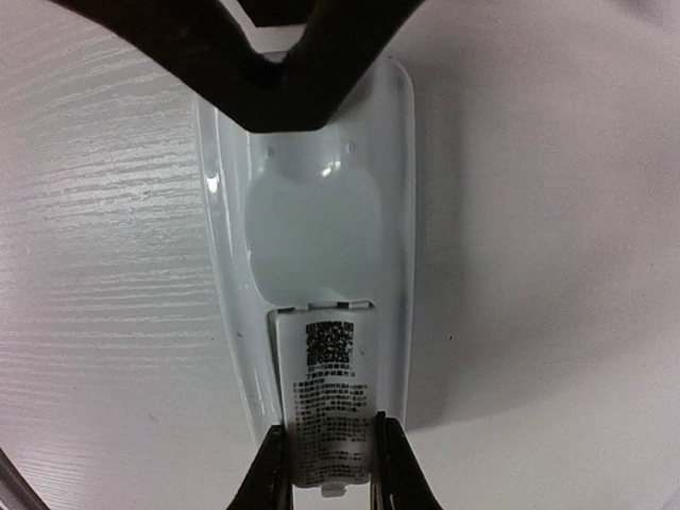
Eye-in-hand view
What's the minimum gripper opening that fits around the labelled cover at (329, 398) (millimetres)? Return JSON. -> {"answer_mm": 24}
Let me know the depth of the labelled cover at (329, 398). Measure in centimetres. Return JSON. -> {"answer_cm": 8.5}
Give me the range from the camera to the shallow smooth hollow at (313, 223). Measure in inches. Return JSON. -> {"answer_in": 3.0}
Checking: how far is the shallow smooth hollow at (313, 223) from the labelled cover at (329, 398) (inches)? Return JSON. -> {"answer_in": 1.7}
